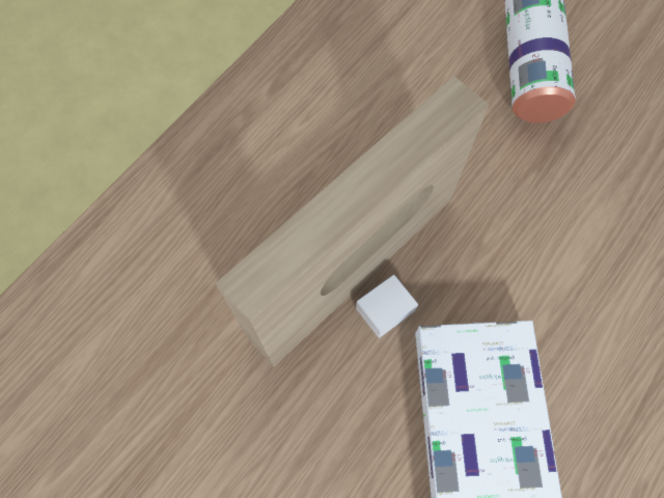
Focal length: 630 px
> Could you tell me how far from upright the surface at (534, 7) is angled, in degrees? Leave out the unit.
71
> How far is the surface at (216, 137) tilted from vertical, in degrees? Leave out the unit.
90
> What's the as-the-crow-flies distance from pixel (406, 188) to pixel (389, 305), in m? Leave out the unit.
0.122
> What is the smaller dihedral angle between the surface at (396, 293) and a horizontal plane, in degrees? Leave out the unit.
0
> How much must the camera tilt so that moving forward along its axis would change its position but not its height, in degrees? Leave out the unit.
69
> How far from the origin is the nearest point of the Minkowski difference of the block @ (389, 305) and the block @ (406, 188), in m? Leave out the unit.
0.011
